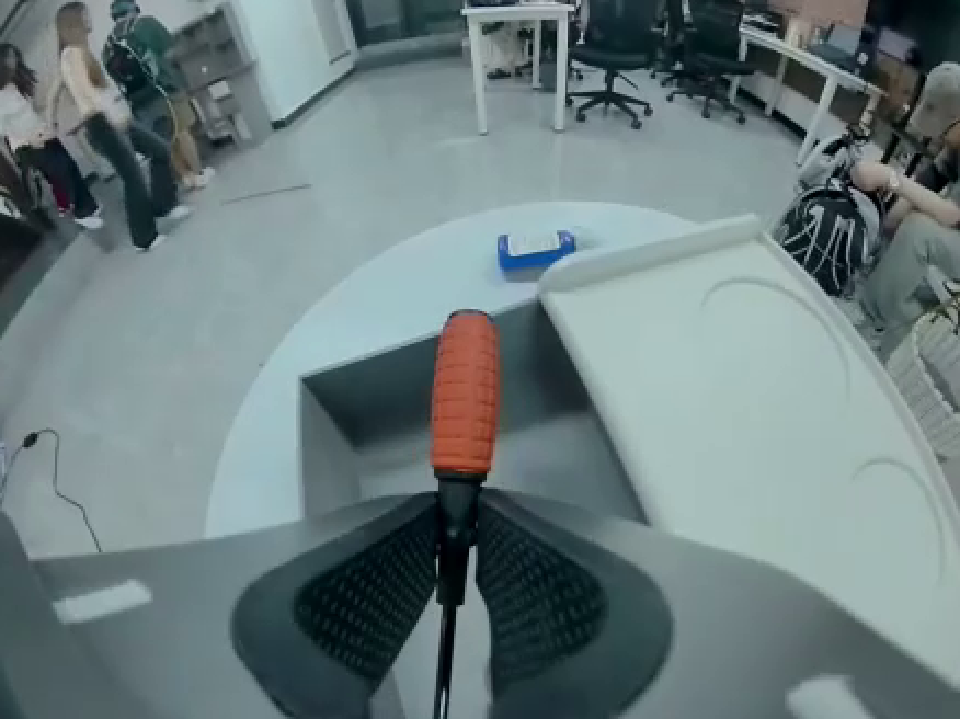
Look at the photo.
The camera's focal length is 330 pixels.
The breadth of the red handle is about 2.4 cm.
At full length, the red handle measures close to 6.0 cm.
